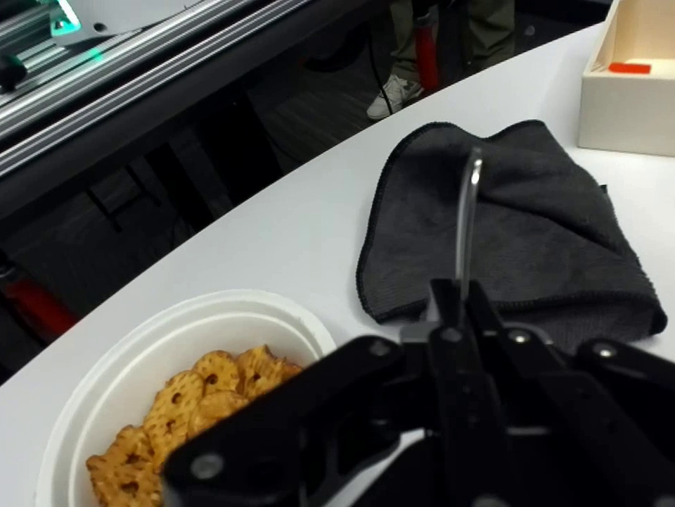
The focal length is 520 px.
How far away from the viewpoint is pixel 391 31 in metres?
2.043

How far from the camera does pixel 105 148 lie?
0.386 meters

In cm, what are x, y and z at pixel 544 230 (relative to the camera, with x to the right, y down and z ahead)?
(12.0, -1.3, 29.4)

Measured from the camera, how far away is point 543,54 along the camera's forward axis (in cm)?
48.7

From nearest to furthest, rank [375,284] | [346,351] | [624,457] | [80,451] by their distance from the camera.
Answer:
[624,457] → [346,351] → [80,451] → [375,284]

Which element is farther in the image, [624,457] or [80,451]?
[80,451]

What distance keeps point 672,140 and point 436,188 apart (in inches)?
6.53

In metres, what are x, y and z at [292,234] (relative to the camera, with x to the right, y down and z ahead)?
(-0.036, -0.015, 0.410)

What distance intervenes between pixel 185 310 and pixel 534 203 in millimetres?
214

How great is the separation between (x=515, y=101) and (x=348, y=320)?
0.849 ft

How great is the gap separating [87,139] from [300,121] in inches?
67.17

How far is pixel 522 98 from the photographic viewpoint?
1.479 feet

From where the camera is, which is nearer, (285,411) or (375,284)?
(285,411)

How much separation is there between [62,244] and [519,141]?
1.890 meters

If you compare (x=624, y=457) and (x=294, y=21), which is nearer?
(x=624, y=457)

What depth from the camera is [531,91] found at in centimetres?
45.3

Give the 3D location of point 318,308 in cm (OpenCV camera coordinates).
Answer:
(-1.3, 3.7, 35.2)

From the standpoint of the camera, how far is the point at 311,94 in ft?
7.100

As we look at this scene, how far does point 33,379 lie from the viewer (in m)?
0.381

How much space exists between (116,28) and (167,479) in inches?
17.07

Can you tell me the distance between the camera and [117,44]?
0.415 m

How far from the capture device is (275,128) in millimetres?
2059

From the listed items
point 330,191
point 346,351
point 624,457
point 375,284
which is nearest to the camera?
point 624,457
